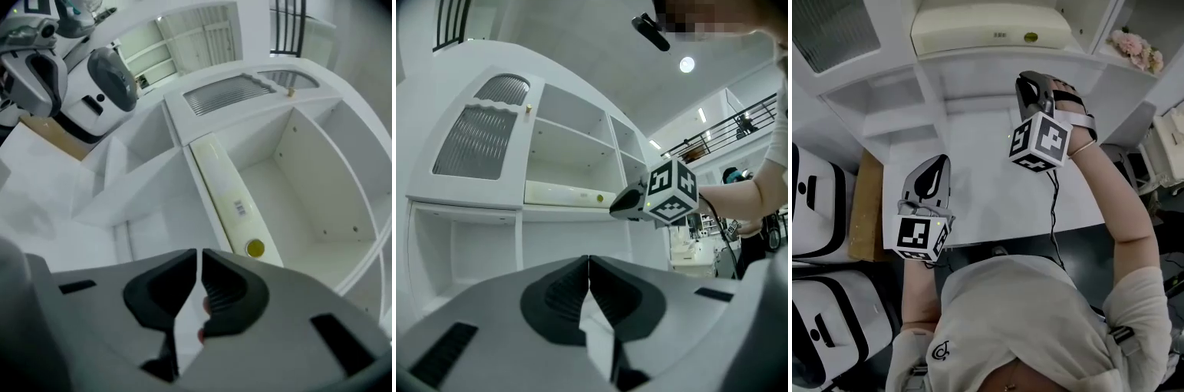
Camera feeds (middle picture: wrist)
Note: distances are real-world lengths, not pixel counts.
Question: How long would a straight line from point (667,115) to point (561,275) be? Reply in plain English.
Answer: distance from point (667,115) to point (561,275) is roughly 5778 mm

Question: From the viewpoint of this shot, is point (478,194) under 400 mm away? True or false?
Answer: true

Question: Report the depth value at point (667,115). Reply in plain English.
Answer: Looking through the camera, point (667,115) is about 3749 mm away.

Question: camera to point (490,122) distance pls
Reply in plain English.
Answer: Point (490,122) appears at a camera distance of 241 mm.

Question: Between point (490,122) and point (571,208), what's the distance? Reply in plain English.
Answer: Between point (490,122) and point (571,208), the distance is 349 mm.

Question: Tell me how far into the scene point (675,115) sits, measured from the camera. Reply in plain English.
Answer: Point (675,115) has a depth from the camera of 3702 mm.

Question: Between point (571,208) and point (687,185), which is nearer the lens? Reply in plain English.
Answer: Comparing how far point (687,185) and point (571,208) are from the camera, the nearer is point (687,185).

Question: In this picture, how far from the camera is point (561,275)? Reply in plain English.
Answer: Relative to the camera, point (561,275) sits at a depth of 71 mm.

